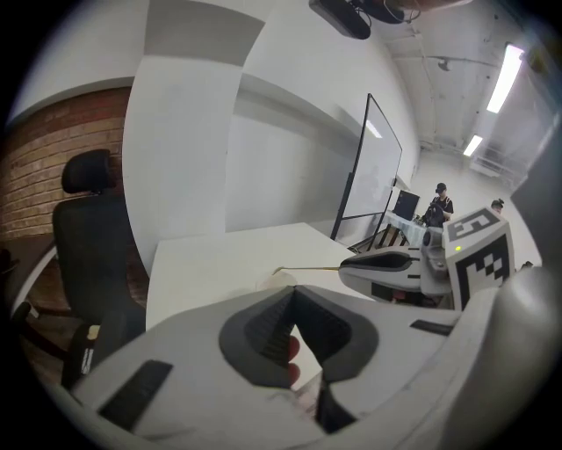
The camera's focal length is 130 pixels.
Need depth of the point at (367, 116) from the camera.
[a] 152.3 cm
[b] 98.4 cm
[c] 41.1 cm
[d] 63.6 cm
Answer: [d]
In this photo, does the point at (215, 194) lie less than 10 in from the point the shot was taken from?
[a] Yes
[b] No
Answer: [b]
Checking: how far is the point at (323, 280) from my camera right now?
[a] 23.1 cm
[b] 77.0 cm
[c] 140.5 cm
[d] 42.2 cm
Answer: [d]
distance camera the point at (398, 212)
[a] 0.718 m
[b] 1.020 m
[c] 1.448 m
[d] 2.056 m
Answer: [d]
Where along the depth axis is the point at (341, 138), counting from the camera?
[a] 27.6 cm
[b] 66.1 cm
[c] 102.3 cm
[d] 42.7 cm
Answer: [c]
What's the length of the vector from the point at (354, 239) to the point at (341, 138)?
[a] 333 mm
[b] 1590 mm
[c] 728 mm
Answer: [b]
